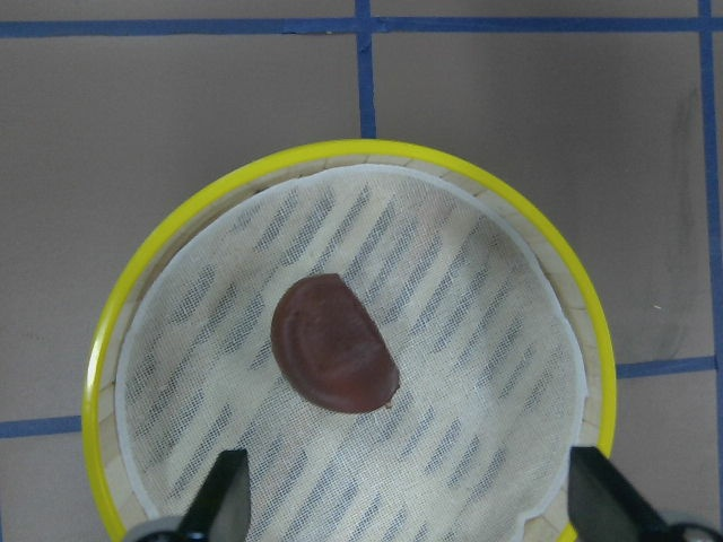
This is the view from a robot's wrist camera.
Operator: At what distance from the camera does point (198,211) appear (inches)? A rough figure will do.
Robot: Its depth is about 8 in.
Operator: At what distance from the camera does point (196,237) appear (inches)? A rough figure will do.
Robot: Its depth is about 9 in.
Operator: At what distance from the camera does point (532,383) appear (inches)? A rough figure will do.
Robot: Its depth is about 10 in.
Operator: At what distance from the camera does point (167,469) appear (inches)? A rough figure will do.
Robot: Its depth is about 9 in.
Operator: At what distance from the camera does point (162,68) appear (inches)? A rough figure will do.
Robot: Its depth is about 13 in.
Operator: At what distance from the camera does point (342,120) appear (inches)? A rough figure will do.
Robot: Its depth is about 13 in.
